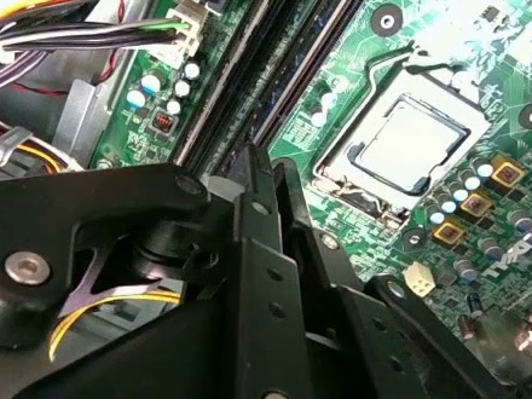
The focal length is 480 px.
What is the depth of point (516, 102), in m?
0.193
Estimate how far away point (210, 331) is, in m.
0.083
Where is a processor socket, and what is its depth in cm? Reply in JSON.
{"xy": [414, 129], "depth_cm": 19.9}
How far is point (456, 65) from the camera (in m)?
0.188
